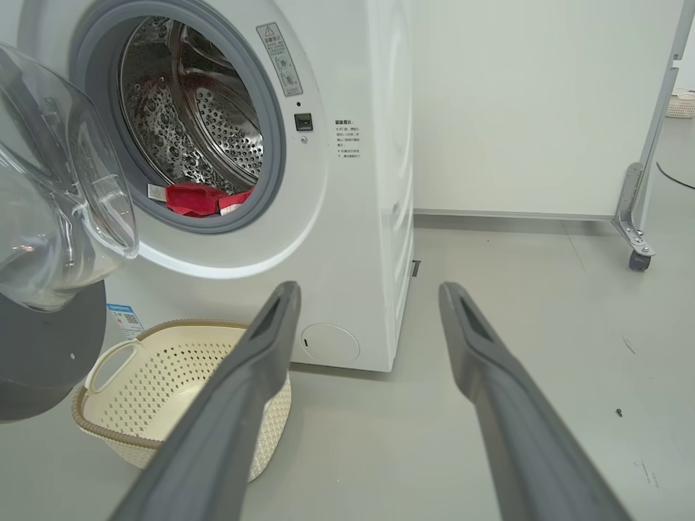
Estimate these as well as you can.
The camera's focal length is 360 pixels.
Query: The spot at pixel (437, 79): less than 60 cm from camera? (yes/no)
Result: no
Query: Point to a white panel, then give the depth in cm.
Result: (515, 108), 96.1 cm
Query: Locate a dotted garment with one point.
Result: I don't see the dotted garment anywhere in the frame.
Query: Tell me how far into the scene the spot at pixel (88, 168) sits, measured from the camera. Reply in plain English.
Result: The spot at pixel (88, 168) sits about 39.8 cm away.
